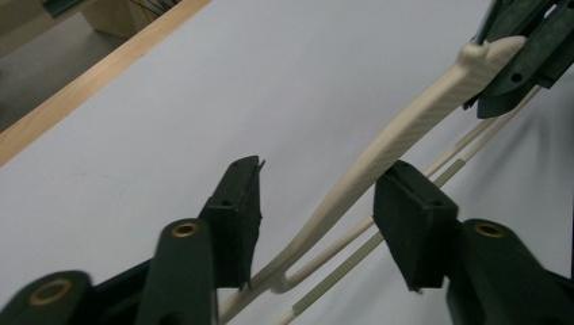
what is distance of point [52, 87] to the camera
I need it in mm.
1448 mm

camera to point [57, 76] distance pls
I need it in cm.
150.1 cm

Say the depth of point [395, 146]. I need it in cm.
8.2 cm

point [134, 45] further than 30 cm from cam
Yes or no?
yes

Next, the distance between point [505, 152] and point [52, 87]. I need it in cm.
184.7 cm

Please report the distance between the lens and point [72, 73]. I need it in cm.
149.5 cm

